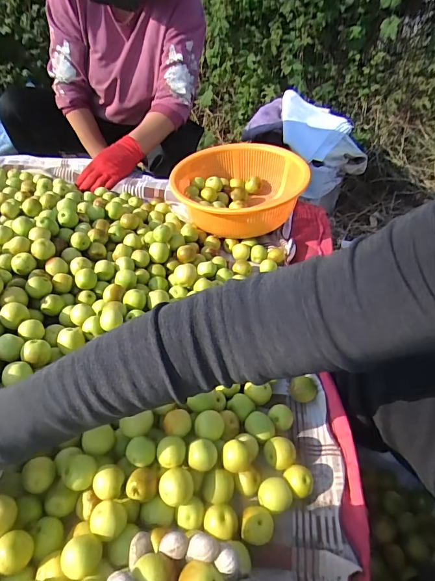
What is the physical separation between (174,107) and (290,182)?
1.314 ft

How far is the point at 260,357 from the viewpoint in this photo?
0.28 m

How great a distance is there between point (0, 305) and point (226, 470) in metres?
0.37

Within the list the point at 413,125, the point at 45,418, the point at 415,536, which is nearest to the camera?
the point at 45,418

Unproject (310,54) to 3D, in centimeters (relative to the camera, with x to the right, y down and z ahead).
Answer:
(43.5, -110.3, 175.9)

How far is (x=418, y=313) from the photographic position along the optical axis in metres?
0.23

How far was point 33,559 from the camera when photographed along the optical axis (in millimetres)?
336

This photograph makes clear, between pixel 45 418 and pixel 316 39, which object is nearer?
pixel 45 418

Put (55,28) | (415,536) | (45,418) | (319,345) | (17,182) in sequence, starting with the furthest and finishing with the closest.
1. (55,28)
2. (17,182)
3. (415,536)
4. (45,418)
5. (319,345)

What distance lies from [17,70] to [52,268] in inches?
79.02

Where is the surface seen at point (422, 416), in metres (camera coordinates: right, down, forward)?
(0.242, 0.148, 0.443)

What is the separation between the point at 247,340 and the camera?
274 mm

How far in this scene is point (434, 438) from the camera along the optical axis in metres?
0.44

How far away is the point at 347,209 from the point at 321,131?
39.0 centimetres

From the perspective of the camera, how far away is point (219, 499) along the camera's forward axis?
1.252 ft

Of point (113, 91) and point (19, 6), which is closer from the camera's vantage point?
point (113, 91)

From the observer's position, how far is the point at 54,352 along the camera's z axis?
479 millimetres

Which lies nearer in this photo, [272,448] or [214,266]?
[272,448]

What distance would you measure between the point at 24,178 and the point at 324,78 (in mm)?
1577

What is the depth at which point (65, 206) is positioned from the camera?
2.188 feet

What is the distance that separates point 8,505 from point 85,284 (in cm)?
31.1

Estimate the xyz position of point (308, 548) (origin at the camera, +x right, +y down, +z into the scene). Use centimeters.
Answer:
(8.9, 25.2, 36.7)

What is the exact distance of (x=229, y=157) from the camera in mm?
823
